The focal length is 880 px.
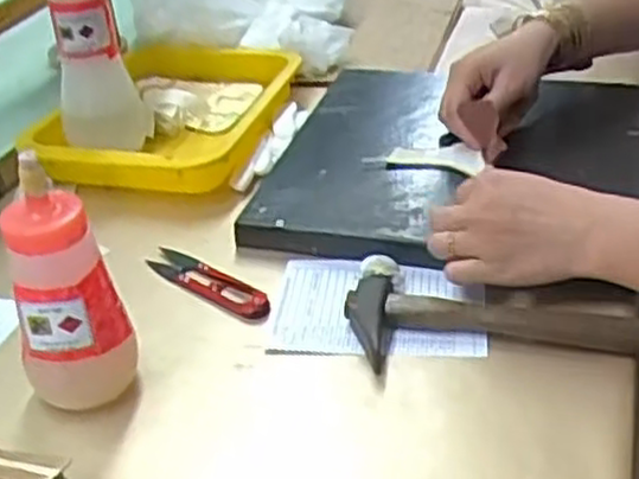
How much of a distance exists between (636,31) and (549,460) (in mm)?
469

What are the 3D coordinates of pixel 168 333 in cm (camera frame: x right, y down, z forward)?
(-10.0, 6.3, 59.2)

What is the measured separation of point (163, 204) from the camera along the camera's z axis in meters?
0.748

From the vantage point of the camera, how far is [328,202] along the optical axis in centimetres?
67.3

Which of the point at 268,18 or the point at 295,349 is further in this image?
the point at 268,18

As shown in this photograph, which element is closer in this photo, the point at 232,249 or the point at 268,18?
the point at 232,249

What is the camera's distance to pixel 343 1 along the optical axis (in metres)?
1.015

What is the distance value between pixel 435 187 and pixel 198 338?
223 millimetres

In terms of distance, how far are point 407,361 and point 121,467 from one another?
0.182 m

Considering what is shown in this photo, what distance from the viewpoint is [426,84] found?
831mm

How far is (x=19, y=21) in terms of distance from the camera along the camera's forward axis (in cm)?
102.2

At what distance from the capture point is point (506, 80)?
27.79 inches

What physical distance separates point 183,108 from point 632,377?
18.70 inches

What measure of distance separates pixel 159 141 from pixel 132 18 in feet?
0.682

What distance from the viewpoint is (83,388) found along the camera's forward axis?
1.781ft

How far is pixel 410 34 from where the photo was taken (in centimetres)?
99.0

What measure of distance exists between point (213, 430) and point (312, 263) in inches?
6.51

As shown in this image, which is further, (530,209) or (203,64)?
(203,64)

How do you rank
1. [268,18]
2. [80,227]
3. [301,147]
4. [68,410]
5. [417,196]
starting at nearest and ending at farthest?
1. [80,227]
2. [68,410]
3. [417,196]
4. [301,147]
5. [268,18]

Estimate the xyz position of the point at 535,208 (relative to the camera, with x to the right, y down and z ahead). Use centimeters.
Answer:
(13.3, -1.9, 54.0)

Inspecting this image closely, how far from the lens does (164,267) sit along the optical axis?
2.154 ft

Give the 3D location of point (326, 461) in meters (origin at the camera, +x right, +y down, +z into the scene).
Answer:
(0.004, 0.126, 0.501)

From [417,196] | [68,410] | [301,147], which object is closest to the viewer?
[68,410]
